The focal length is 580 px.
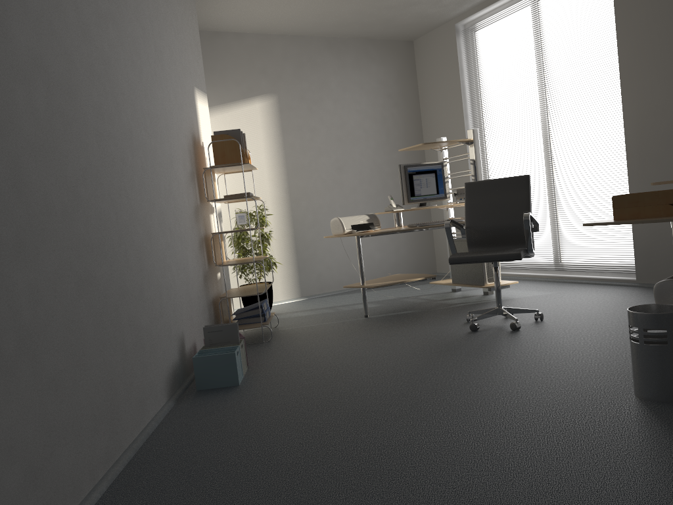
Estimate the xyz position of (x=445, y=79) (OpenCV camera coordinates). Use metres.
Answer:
(1.30, -2.05, 6.94)

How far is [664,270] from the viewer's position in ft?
15.9

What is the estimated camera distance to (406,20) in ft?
21.4

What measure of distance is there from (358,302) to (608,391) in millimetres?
3520

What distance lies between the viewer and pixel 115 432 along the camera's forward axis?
235 cm

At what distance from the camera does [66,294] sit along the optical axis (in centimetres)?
206

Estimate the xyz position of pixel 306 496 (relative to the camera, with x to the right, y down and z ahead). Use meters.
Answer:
(-0.10, 0.80, 1.91)

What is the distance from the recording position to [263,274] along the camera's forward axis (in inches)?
253

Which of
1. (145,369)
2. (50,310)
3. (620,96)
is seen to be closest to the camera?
(50,310)

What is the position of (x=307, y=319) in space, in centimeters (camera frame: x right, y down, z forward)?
(-26, 61, 531)

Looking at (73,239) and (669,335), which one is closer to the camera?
(73,239)

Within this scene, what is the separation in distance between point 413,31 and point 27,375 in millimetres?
6330

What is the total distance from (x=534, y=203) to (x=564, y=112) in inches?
37.1

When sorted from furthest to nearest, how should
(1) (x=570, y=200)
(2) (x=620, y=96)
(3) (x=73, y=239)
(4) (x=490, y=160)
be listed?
(4) (x=490, y=160) → (1) (x=570, y=200) → (2) (x=620, y=96) → (3) (x=73, y=239)

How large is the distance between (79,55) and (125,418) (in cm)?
154

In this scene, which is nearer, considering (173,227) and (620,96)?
(173,227)

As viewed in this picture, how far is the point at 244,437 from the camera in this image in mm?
2507

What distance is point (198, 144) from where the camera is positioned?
4.70 meters

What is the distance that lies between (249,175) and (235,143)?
1797 mm

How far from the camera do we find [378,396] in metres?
2.85

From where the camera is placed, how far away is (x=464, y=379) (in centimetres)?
297

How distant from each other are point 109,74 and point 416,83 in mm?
5247

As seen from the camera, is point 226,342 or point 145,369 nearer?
point 145,369
